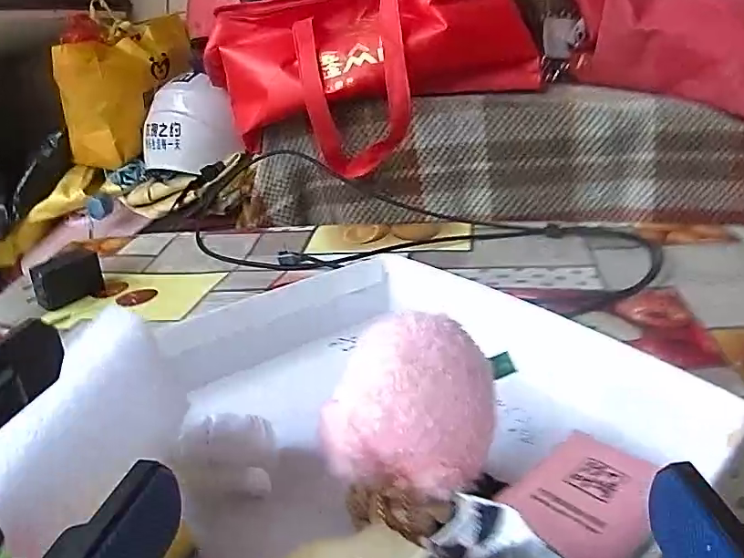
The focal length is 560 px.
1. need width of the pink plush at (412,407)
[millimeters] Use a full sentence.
The estimated width of the pink plush at (412,407) is 56 mm.
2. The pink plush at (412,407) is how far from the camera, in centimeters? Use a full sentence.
Relative to the camera, the pink plush at (412,407) sits at a depth of 18 cm.
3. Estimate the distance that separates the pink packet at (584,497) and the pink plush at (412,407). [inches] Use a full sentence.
The real-world distance between the pink packet at (584,497) and the pink plush at (412,407) is approximately 3 in.
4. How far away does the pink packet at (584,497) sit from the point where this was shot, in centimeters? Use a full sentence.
The camera is separated from the pink packet at (584,497) by 18 cm.
